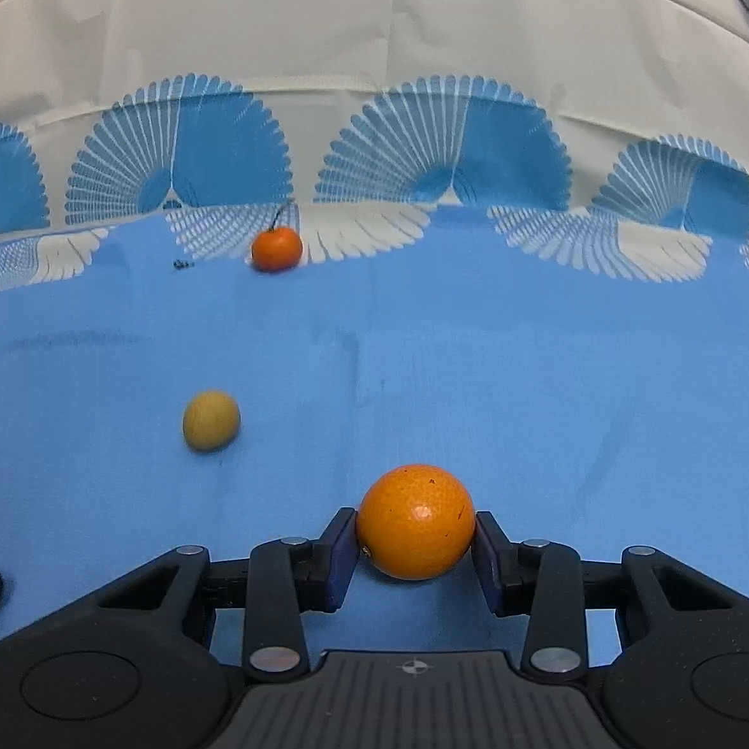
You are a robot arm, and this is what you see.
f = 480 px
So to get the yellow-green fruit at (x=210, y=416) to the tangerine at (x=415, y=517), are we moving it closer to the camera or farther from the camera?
Closer.
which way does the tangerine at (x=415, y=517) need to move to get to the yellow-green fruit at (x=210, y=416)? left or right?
Left.
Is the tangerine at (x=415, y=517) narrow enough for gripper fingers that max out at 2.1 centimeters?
No.
